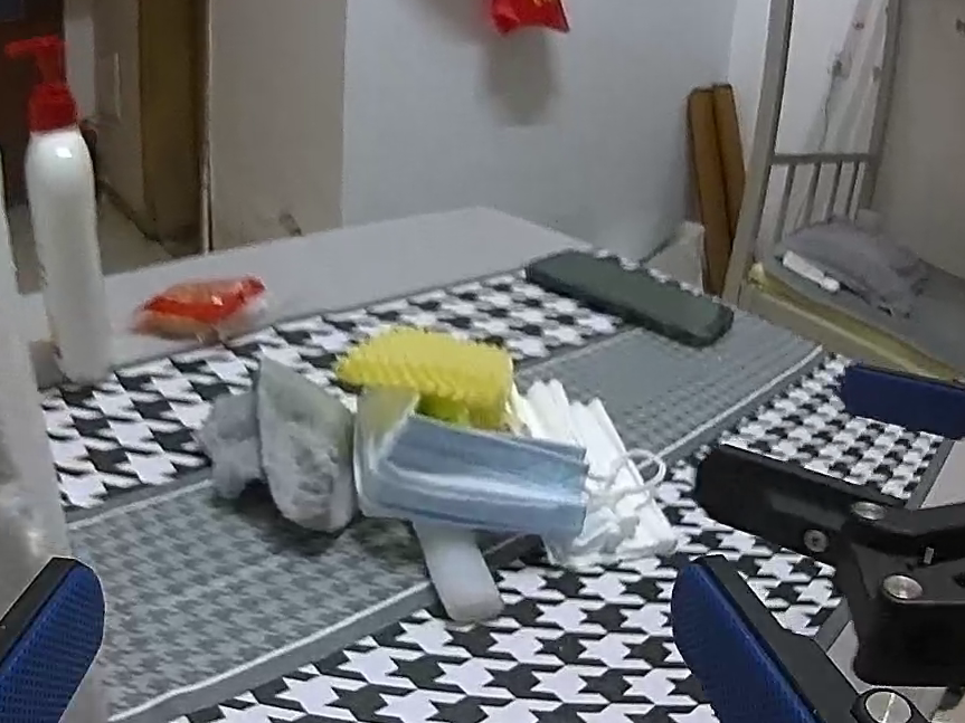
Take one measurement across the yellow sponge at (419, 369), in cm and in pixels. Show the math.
Physical size ≈ 7.2 cm
Edges: (350, 351), (509, 394)
Apparent size = sqrt((509 - 350)^2 + (394 - 351)^2) = 165 px
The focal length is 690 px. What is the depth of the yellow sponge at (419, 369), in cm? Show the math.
Depth = focal length * physical size / apparent size = 690 * 7.2 / 165 = 30.1 cm
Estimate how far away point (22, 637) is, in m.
0.081
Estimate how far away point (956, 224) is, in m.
1.580
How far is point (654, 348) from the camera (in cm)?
45.2
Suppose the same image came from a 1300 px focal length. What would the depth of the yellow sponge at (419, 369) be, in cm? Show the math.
Depth = focal length * physical size / apparent size = 1300 * 7.2 / 165 = 56.7 cm
